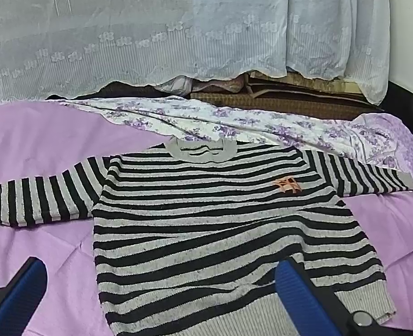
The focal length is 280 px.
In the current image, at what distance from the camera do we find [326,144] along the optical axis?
646 mm

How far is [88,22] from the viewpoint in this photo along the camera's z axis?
29.56 inches

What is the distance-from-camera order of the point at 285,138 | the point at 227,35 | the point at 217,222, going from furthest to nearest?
1. the point at 227,35
2. the point at 285,138
3. the point at 217,222

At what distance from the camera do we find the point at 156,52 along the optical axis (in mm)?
828

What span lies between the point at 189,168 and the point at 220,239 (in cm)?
21.2

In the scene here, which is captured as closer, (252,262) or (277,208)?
(252,262)

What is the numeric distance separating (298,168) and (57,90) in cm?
83.0

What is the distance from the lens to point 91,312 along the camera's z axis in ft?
0.886

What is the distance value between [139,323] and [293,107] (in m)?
0.834

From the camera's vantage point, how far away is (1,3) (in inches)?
24.84

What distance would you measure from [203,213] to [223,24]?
0.610 meters

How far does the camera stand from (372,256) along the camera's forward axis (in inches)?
13.67

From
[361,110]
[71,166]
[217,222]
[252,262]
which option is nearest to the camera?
[252,262]

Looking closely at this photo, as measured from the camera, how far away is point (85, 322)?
0.257 meters

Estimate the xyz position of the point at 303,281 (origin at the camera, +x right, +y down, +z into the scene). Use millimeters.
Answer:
(38, 41, 93)

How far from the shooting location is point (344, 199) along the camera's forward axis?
50.8cm

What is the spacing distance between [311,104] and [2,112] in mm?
1060

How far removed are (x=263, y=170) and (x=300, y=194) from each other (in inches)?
4.06

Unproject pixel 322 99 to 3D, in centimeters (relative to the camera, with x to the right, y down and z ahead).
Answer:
(41.6, -24.1, 89.8)

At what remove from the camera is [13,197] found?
0.390 metres

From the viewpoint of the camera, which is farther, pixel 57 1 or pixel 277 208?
pixel 57 1

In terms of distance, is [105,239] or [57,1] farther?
[57,1]

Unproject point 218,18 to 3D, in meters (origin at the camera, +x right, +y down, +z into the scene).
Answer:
(0.051, -0.454, 0.757)
